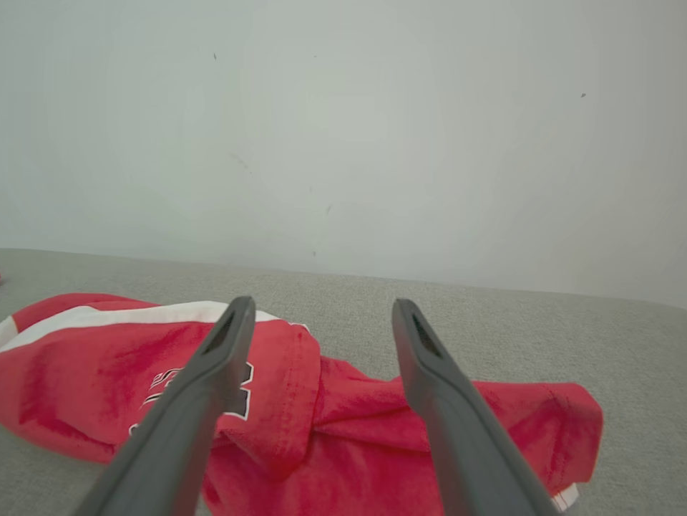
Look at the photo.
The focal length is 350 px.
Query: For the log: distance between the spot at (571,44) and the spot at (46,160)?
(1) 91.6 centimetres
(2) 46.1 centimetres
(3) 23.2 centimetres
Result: (1)
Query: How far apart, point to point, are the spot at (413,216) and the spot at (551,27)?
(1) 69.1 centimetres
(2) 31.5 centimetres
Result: (2)
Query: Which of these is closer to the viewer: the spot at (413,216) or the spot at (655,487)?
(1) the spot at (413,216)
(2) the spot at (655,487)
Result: (2)
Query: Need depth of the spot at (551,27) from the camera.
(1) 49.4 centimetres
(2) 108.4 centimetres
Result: (1)
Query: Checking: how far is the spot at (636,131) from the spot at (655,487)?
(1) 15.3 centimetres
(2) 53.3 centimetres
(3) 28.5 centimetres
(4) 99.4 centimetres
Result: (2)
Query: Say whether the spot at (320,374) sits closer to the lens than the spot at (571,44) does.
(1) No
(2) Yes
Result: (2)
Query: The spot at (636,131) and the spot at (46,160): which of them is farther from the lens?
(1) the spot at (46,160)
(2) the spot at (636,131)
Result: (1)
